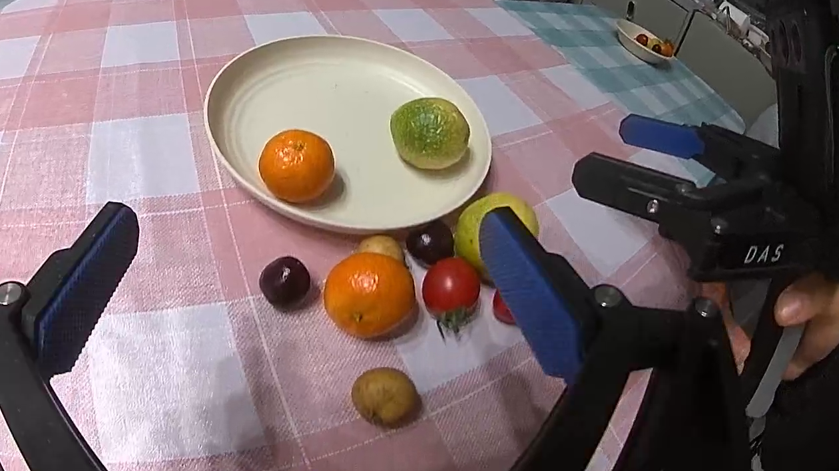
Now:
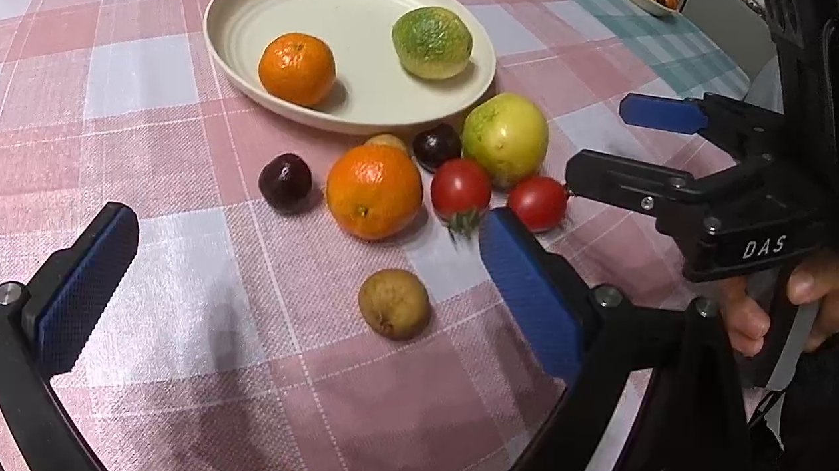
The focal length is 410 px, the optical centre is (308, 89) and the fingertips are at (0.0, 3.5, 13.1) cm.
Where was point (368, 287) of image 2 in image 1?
[361, 384]
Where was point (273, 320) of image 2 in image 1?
[273, 409]
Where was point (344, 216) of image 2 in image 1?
[340, 319]
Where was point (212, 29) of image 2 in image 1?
[212, 114]
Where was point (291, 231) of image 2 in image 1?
[290, 327]
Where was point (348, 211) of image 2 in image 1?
[344, 317]
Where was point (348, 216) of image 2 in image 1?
[344, 320]
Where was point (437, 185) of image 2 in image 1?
[428, 284]
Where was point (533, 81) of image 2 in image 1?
[526, 162]
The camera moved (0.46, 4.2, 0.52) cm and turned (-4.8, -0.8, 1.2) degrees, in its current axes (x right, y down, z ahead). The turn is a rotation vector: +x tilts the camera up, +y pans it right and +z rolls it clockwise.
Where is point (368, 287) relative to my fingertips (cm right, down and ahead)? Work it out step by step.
In image 1: (361, 384)
Lens distortion: too large to triangulate
Estimated depth ≈ 16.6 cm
Right of the camera ≈ 2.7 cm
Down from the camera ≈ 8.8 cm
Offset = (right, down, depth) − fingertips = (2.7, 8.8, 16.6) − (0.0, 3.5, 13.1) = (2.7, 5.3, 3.5) cm
Is that point where the fingertips would close? no
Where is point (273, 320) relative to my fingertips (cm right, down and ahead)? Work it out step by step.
In image 1: (273, 409)
Lens distortion: too large to triangulate
Estimated depth ≈ 17.3 cm
Right of the camera ≈ -1.7 cm
Down from the camera ≈ 11.1 cm
Offset = (right, down, depth) − fingertips = (-1.7, 11.1, 17.3) − (0.0, 3.5, 13.1) = (-1.7, 7.6, 4.2) cm
Is that point where the fingertips would close? no
